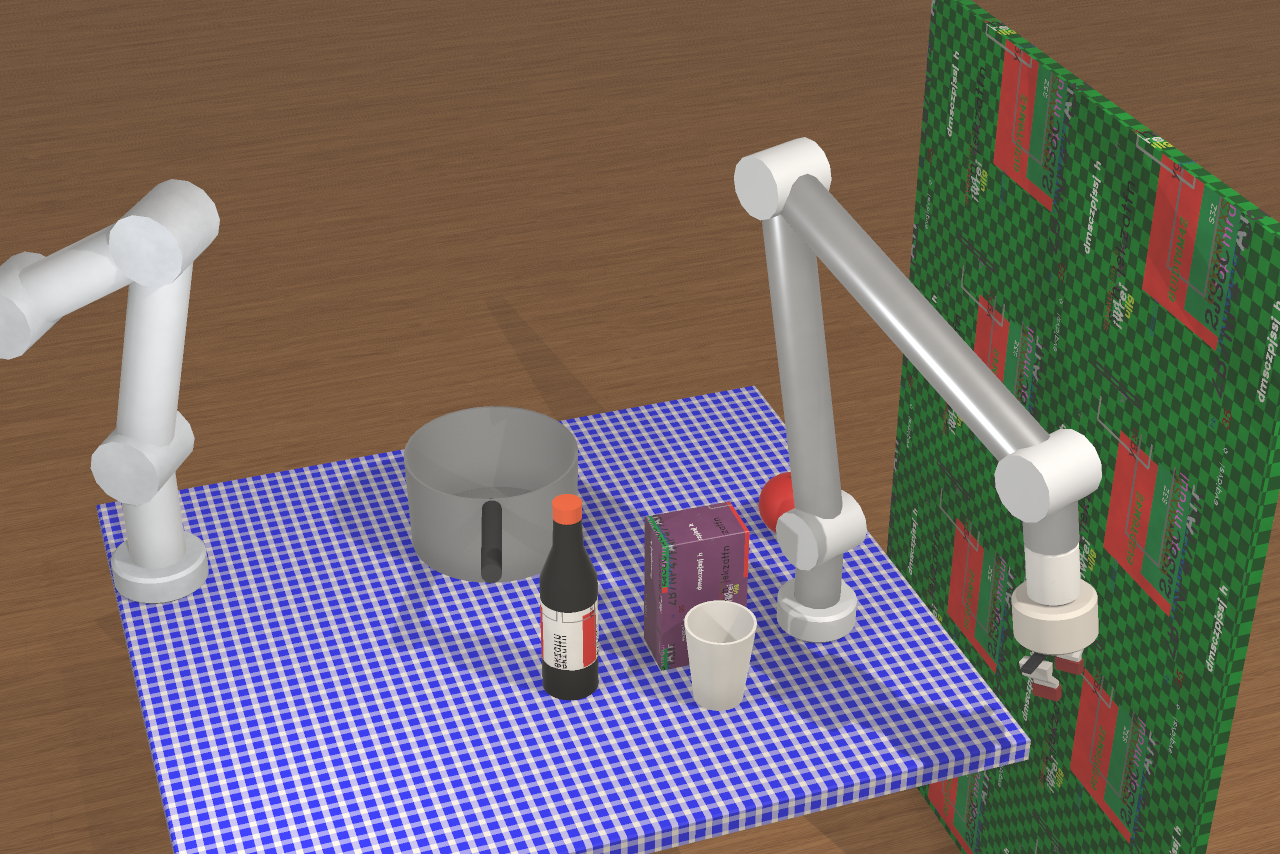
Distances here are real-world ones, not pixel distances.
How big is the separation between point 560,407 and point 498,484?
4.640ft

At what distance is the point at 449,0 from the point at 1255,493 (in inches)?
161.24

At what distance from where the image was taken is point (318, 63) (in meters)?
5.347

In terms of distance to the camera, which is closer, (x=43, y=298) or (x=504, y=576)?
(x=43, y=298)

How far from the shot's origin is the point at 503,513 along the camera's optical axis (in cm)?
227.0

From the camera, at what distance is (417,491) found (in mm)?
2300

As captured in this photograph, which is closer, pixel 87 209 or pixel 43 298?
pixel 43 298

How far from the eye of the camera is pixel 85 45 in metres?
5.450

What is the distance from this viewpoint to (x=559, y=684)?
213.6cm

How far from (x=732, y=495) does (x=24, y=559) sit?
153.0 cm

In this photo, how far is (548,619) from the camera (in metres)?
2.099

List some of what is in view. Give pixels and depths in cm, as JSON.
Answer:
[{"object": "bottle", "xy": [569, 608], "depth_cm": 208.1}, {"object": "pot", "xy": [487, 470], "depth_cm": 246.7}]

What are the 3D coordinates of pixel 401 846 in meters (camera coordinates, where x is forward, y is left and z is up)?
(1.960, 0.229, -0.403)

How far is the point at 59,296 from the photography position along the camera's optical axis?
207.7 cm

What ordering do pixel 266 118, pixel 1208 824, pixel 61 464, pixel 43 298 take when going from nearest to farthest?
pixel 43 298
pixel 1208 824
pixel 61 464
pixel 266 118

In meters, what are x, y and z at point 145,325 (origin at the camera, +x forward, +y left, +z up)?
(2.105, 0.510, 0.105)

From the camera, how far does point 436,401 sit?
3.906m

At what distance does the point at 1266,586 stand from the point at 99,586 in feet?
6.384
